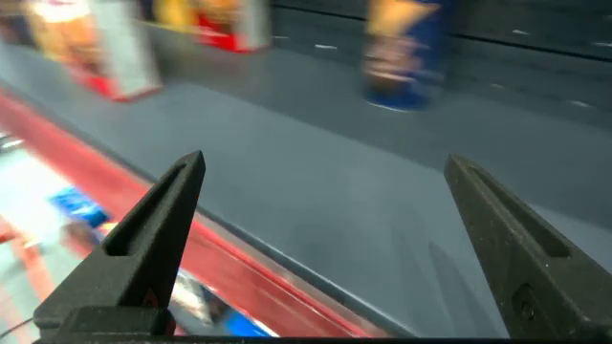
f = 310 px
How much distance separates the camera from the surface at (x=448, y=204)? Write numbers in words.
Nine inches
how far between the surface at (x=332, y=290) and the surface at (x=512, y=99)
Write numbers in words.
Twelve inches
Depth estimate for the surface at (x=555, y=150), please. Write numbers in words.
Eleven inches
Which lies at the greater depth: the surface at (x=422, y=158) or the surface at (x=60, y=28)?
The surface at (x=60, y=28)
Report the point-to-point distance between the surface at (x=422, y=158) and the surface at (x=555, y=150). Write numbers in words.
Five inches
